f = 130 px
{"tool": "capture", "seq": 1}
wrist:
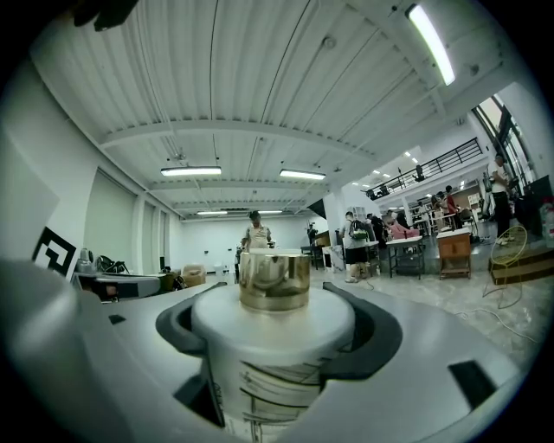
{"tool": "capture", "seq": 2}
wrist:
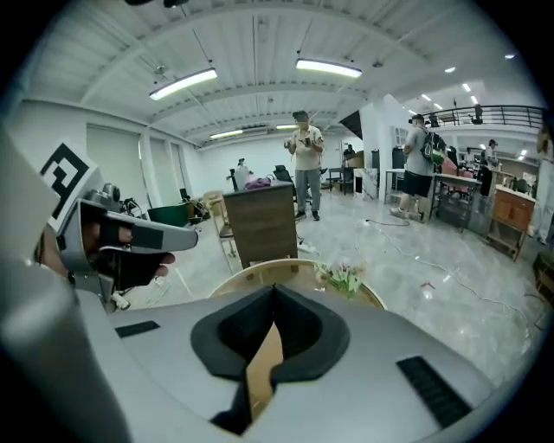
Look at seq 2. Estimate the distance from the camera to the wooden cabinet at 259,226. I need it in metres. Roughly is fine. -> 0.9
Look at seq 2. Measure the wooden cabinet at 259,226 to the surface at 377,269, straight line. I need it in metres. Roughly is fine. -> 1.1
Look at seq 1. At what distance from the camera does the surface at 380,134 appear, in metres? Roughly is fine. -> 1.9
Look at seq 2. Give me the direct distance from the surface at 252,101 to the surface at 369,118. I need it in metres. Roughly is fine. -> 3.2
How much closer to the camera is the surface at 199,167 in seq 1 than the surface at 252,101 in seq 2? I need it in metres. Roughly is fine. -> 0.6
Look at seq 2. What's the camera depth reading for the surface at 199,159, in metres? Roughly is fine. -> 4.9
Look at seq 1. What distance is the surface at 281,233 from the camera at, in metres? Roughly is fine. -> 5.9
